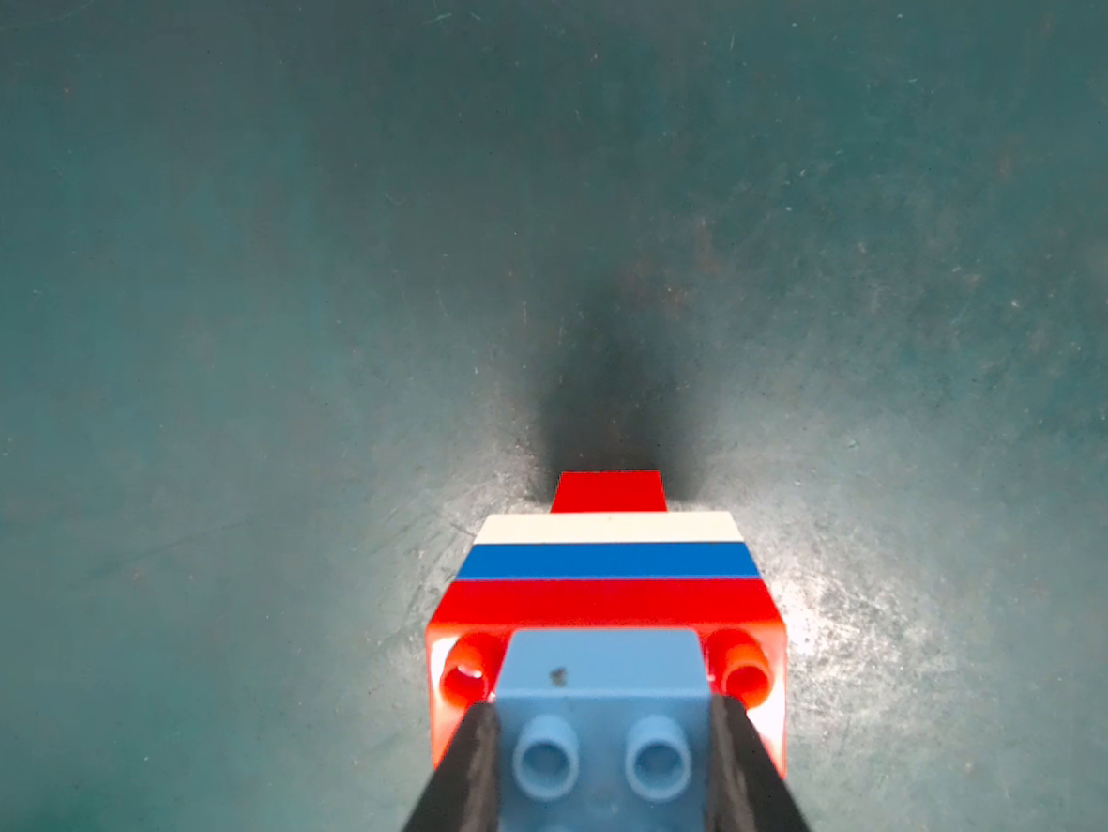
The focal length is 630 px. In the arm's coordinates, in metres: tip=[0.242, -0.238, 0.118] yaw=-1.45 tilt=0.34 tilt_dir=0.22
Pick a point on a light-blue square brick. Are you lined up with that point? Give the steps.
Light-blue square brick: pixel (601, 774)
Where the gripper would land: (599, 753)
Error right in the image: about 0.000 m
Error up in the image: about 0.004 m
Image right, in the arm's axes = (cos(yaw), sin(yaw)) = (cos(-1.45), sin(-1.45)) = (0.121, -0.993)
Image up, in the arm's axes = (-sin(yaw), cos(yaw)) = (0.993, 0.121)
Move = error right * image right + error up * image up = 0.000 * (0.121, -0.993) + 0.004 * (0.993, 0.121) = (0.004, 0.000) m
Goal = tip + move = (0.242, -0.238) + (0.004, 0.000) = (0.246, -0.238) m
Distance to move = sqrt(0.004^2 + 0.000^2) = 0.004 m
Lined up (within 0.02 m)? 0.004 < 0.02, so yes
